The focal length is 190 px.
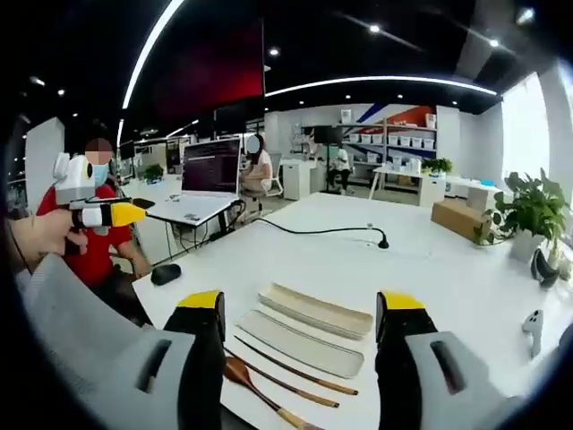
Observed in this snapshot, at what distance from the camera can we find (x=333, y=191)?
4.607 metres

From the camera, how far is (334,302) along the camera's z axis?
0.367 meters

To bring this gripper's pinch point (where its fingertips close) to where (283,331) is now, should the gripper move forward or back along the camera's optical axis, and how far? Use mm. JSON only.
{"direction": "forward", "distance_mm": 169}

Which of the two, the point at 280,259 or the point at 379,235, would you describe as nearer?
the point at 280,259

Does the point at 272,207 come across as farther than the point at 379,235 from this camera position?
Yes

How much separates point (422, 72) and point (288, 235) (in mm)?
4644

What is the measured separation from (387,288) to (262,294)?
0.292 m

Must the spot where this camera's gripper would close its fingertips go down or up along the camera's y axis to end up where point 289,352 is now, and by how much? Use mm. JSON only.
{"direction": "down", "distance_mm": 184}

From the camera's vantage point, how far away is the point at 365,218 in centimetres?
84.0

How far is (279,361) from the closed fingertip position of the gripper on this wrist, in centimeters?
22.2

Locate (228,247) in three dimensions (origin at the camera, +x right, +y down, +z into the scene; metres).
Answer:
(-0.229, 0.129, 0.606)

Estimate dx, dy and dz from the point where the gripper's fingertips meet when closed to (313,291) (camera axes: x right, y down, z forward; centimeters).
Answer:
(2.9, 13.3, 27.8)

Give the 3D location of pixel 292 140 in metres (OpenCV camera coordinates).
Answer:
(-0.135, -2.491, 6.467)

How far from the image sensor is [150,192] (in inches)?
74.73

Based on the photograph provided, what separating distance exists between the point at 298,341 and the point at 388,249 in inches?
16.73

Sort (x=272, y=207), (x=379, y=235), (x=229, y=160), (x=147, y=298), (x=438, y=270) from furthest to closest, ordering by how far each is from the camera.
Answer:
(x=272, y=207), (x=229, y=160), (x=379, y=235), (x=438, y=270), (x=147, y=298)

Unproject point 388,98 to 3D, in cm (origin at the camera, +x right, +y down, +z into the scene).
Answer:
(292.6, -355.7, 475.2)

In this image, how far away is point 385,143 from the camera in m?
4.889

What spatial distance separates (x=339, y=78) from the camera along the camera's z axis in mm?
3880

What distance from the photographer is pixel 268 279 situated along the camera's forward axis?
45.1 centimetres

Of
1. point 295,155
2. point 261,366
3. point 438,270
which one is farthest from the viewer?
point 295,155

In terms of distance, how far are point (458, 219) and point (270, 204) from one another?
3290 mm

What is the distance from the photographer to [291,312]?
0.339m

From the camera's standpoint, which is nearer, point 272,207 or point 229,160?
point 229,160

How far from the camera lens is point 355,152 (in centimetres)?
560.6

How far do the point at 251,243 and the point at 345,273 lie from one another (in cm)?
33.7

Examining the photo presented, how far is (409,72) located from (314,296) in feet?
15.872
